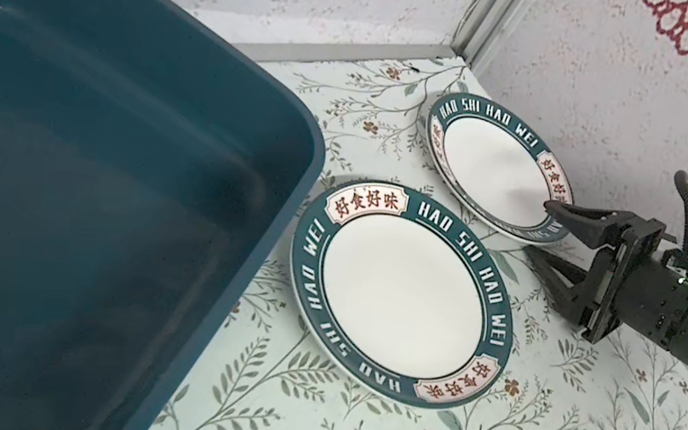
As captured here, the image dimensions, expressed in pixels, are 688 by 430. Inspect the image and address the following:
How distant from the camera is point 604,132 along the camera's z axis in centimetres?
62.6

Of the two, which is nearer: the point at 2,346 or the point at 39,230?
the point at 2,346

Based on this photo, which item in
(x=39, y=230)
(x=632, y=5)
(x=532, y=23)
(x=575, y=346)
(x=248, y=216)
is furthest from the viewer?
(x=532, y=23)

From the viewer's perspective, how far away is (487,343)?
424 millimetres

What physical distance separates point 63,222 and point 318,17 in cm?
32.7

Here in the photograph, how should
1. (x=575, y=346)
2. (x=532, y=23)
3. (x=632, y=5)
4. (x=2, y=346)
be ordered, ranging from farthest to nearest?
(x=532, y=23) > (x=632, y=5) > (x=575, y=346) > (x=2, y=346)

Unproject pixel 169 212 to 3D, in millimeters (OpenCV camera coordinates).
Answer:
(-100, 0, 390)

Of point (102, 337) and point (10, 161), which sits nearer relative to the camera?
point (102, 337)

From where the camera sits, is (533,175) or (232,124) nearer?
(232,124)

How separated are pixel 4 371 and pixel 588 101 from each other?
58.0cm

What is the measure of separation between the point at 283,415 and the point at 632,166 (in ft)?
1.55

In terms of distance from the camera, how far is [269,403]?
0.35 meters

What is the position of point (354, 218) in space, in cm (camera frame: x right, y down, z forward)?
(1.1, 0.3, 44.9)

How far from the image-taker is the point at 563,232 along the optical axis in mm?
535

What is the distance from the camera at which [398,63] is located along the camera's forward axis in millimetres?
616

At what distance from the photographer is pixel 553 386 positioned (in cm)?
43.8

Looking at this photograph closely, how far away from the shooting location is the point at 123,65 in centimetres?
41.6

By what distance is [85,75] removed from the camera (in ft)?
1.37

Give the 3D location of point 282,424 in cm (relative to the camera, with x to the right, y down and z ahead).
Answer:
(-3.3, 11.4, 34.3)

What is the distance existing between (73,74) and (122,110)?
3.2cm

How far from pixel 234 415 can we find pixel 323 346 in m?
0.06

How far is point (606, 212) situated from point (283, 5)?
0.34 metres

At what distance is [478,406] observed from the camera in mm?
402
